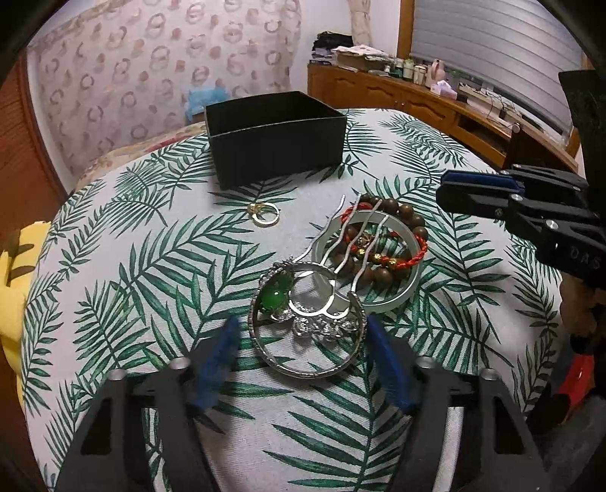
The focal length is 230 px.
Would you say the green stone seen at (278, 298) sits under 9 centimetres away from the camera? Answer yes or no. no
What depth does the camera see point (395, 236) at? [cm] 17.2 centimetres
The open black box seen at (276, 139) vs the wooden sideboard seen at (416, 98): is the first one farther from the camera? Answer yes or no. no
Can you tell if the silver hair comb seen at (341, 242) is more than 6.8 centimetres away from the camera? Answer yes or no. yes
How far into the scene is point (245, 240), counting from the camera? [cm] 16.7 centimetres
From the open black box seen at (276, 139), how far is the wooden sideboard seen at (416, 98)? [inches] 55.2 inches
